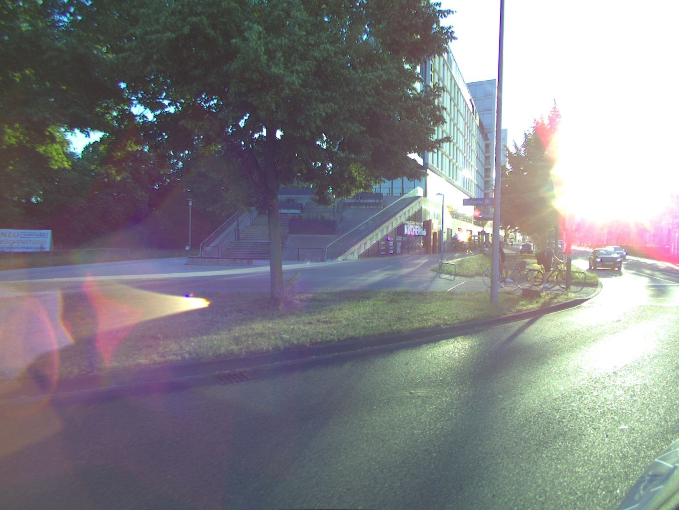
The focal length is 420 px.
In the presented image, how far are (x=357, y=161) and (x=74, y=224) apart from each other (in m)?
34.6

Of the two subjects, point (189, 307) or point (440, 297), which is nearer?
point (189, 307)

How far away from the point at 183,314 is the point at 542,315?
319 inches

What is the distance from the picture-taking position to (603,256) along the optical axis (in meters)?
30.3

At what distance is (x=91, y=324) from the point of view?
7869 mm

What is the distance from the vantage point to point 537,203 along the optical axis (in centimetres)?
3006

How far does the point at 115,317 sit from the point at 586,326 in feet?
31.6

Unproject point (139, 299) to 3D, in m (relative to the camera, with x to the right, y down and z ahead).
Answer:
(-5.41, 1.15, 11.27)

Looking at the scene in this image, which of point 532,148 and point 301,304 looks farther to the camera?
point 532,148

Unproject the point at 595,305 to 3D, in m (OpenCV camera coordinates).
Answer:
(6.94, 1.32, 11.63)

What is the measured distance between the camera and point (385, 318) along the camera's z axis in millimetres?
8369

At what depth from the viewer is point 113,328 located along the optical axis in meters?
7.39

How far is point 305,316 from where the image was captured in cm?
871

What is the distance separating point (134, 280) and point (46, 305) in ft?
17.1

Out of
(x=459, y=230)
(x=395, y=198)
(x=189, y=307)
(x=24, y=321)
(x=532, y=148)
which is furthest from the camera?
(x=459, y=230)

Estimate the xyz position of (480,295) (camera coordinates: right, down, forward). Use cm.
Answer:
(425, 116, 1284)

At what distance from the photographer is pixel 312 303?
1102 centimetres

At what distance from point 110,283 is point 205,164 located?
643 centimetres

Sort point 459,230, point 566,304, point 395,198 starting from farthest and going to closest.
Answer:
point 459,230
point 395,198
point 566,304

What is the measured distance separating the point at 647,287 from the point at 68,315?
64.0ft

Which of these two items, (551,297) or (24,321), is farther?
(551,297)

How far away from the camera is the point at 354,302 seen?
11080 millimetres

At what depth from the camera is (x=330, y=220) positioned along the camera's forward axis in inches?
1384
